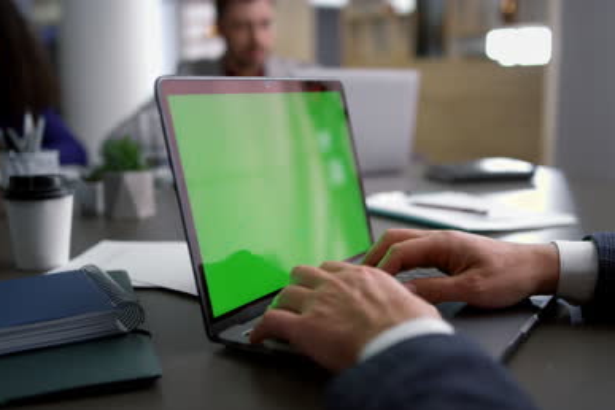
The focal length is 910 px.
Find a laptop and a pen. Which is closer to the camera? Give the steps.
Laptop: at (270, 194), depth ≈ 87.9 cm
Pen: at (452, 207), depth ≈ 127.6 cm
Depths: 87.9 < 127.6
Closer to the camera: laptop
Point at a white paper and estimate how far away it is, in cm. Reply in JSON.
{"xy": [464, 218], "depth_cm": 122.1}
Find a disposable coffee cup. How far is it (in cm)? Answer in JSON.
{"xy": [38, 221], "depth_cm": 100.5}
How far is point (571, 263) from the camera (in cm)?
86.6
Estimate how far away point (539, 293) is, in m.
0.868
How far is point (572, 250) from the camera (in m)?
0.875
